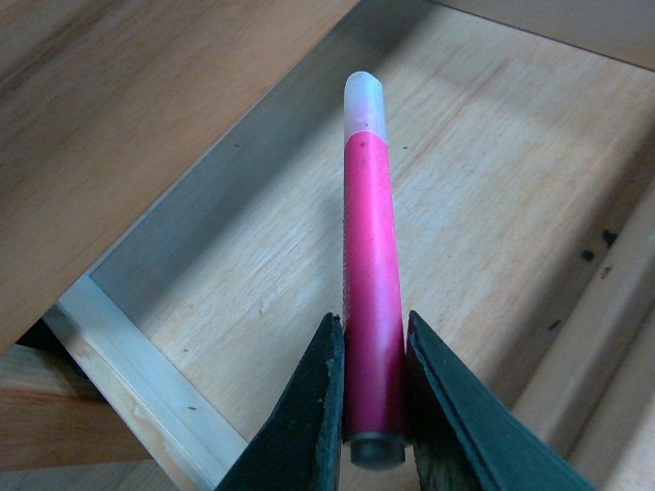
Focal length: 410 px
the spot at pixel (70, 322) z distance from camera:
188 millimeters
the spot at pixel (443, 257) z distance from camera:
241 millimeters
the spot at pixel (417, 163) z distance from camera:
274 millimeters
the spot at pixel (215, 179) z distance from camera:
306 millimeters
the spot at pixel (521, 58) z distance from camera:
293 millimeters
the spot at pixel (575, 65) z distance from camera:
280 millimeters
